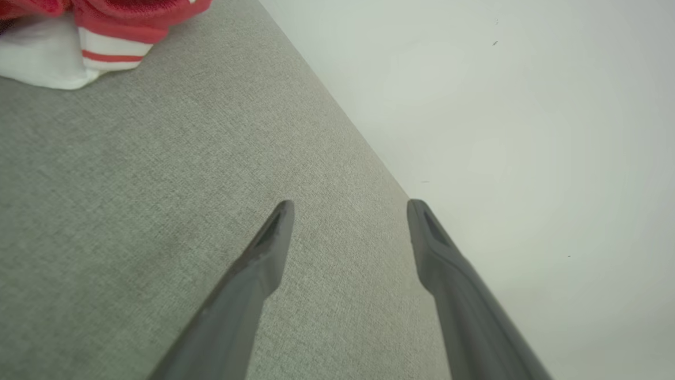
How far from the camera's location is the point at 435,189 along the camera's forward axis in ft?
2.196

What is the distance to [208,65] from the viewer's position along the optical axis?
0.225m

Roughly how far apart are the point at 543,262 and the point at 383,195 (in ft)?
2.054

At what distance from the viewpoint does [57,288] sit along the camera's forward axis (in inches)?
4.29

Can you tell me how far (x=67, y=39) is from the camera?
0.134 metres

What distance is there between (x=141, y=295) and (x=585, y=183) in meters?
0.795

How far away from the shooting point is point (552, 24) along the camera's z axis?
0.462 metres

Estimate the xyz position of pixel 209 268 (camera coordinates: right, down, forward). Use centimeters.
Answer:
(-7.0, 4.4, 15.5)

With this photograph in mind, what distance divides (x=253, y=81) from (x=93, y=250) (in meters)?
0.192

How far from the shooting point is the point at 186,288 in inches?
5.60

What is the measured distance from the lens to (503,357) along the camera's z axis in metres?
0.052

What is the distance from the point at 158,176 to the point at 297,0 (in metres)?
0.501

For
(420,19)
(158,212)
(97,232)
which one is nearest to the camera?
(97,232)

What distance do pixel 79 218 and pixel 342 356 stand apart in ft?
0.575

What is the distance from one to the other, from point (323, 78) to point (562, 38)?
17.37 inches

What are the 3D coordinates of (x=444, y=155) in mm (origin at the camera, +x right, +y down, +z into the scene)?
(245, -78, 622)

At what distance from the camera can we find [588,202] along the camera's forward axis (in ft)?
1.987

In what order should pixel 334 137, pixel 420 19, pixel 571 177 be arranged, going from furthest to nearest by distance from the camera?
1. pixel 571 177
2. pixel 420 19
3. pixel 334 137

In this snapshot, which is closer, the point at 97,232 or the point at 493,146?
the point at 97,232

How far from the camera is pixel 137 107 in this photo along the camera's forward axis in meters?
0.165

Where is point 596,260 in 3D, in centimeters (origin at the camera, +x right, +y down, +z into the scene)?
(68.1, 18.4, 67.4)

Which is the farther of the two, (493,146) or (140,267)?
(493,146)

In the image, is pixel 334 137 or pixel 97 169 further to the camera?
pixel 334 137
